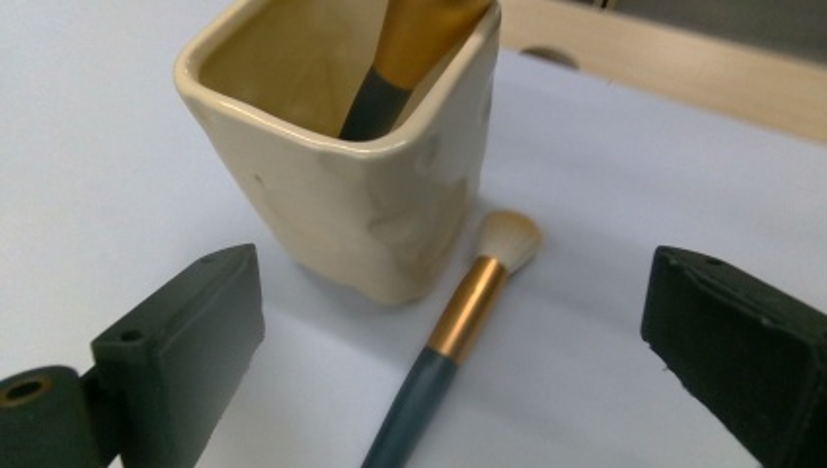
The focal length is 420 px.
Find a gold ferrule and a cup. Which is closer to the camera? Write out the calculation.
Gold ferrule: at (463, 318), depth ≈ 17.4 cm
Cup: at (359, 201), depth ≈ 11.8 cm
Compare the depths: 11.8 < 17.4
Closer to the camera: cup
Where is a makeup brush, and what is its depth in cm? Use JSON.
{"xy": [510, 233], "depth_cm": 18.5}
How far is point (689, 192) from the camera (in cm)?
21.9
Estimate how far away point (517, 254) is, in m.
0.184
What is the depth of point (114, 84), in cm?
28.6
